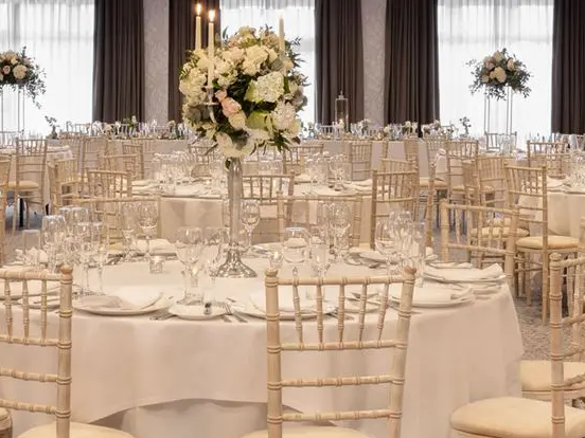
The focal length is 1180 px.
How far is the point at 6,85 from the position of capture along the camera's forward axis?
16.9 m

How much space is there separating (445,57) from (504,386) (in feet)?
49.6

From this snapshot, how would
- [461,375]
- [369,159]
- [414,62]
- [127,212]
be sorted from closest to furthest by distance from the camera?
[461,375], [127,212], [369,159], [414,62]

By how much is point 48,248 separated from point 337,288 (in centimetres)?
110

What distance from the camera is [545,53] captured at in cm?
1902

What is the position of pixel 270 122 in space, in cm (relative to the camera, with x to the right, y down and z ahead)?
(-8, -37, 449)

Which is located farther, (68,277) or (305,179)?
(305,179)

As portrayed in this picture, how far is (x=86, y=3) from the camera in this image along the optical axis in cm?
1873

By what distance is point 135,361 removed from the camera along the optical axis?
3.73m

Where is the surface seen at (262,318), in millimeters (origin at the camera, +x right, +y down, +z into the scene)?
(-97, 320, 3785)

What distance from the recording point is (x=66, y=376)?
337cm

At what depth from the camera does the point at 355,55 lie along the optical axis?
18.7m

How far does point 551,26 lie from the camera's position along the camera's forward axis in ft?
62.0

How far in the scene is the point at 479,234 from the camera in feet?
19.9

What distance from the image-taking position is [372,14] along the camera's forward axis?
18.6m

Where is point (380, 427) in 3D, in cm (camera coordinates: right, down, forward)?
(28, 67, 383)

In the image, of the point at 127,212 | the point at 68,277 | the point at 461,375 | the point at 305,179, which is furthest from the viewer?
the point at 305,179

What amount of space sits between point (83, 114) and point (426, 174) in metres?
6.33

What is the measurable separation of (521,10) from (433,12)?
4.79 ft

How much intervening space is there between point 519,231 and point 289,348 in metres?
6.21

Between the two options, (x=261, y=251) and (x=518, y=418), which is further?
(x=261, y=251)

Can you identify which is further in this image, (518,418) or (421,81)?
(421,81)

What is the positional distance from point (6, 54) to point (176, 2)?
337 centimetres
